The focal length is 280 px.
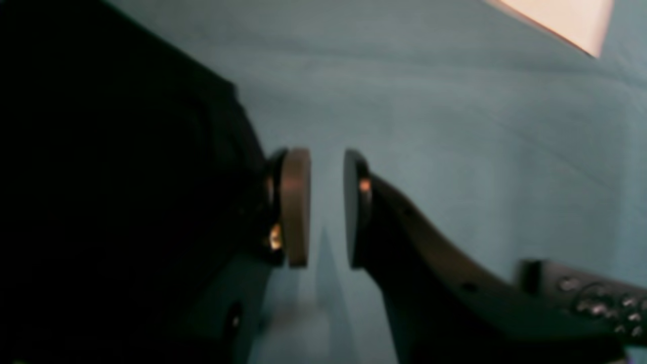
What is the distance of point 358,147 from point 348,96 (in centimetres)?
3.4

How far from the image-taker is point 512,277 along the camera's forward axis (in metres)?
0.175

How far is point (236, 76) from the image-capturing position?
0.592ft

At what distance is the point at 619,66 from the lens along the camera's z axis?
0.593ft

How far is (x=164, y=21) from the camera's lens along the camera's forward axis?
18.2cm

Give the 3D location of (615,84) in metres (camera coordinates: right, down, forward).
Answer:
(0.193, -0.065, 0.180)

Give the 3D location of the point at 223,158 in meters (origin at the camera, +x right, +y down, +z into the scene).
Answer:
(-0.059, -0.014, 0.162)

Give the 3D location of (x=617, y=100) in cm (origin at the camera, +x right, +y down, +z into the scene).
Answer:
(19.4, -5.4, 18.0)

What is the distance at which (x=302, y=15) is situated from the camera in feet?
0.599

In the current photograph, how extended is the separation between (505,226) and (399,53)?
0.428 feet

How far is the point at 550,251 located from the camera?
17.6cm

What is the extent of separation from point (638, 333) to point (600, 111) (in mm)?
138

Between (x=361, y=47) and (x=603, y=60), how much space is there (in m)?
0.162

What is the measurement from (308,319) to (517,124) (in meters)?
0.184

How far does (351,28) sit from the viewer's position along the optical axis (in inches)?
7.17

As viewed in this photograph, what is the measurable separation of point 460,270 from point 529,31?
20.1 cm

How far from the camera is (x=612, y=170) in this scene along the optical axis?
0.178m

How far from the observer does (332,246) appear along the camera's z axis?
0.576 feet
